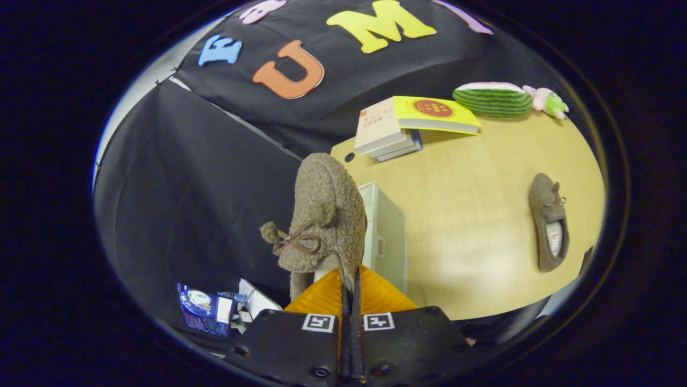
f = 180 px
From the camera's viewpoint, is pixel (256, 85) closer in than the light wooden table at (473, 214)? Write 1 for yes and 0 for no.

0

From the camera's viewpoint, is pixel (488, 219) closer in than pixel (246, 315)? Write 1 for yes and 0 for no.

1

From the camera's viewpoint, is pixel (473, 285) closer in than pixel (358, 273)? Write 1 for yes and 0 for no.

0

From the camera's viewpoint, is the white storage box at (386, 237) closer in than pixel (335, 327)? Write 1 for yes and 0 for no.

0

Along the viewing direction, how far away is pixel (240, 199)?

85.9cm

